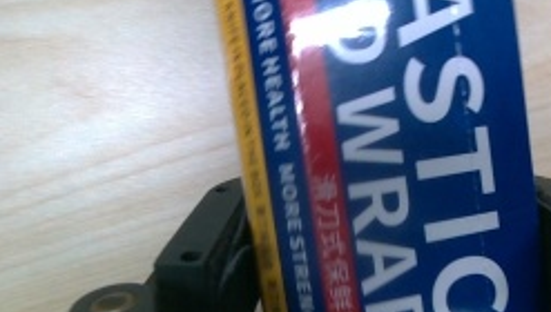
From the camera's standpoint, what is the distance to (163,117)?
129mm

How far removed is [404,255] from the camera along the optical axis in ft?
0.211

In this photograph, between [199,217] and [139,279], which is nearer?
[199,217]

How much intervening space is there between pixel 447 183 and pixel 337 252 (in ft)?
0.060

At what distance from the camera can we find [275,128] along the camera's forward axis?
0.067 m

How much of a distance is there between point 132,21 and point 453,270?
10.1cm

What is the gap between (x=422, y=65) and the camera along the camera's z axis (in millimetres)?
66

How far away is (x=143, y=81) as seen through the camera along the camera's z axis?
12.9cm

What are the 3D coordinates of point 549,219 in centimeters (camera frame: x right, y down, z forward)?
(4.4, 1.0, 7.2)

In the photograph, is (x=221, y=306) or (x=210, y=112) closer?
(x=221, y=306)

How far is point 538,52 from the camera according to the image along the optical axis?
0.130m

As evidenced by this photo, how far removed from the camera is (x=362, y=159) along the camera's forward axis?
2.55 inches

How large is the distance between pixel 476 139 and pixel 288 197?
28 millimetres

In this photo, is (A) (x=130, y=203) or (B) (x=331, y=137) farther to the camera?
(A) (x=130, y=203)

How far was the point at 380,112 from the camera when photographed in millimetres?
66

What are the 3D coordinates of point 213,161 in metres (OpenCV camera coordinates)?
(-0.016, 0.002, 0.129)
